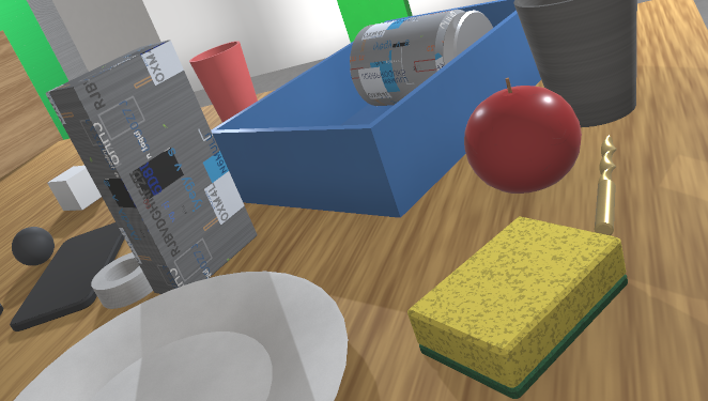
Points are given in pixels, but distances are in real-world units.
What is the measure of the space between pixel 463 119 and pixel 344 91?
0.681 ft

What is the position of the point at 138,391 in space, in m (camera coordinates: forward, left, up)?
(0.376, 0.131, -0.116)

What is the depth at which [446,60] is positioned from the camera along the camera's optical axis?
58.9 cm

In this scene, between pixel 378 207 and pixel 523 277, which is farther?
pixel 378 207

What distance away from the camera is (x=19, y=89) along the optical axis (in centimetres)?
110.2

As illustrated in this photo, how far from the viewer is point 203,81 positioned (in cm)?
73.5

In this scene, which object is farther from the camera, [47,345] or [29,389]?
[47,345]

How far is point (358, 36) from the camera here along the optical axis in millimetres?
664

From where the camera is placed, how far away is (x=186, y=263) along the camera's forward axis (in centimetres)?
46.6

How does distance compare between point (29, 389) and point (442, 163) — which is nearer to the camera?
point (29, 389)

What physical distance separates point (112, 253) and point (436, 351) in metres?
0.369

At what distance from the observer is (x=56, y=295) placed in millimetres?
527

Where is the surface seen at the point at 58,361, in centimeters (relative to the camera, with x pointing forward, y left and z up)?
(41.2, 19.9, -10.9)

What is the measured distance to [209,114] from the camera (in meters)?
0.956

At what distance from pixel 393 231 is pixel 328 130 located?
8.9 cm

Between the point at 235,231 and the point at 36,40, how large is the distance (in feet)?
6.458

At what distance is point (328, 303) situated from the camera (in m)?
0.373
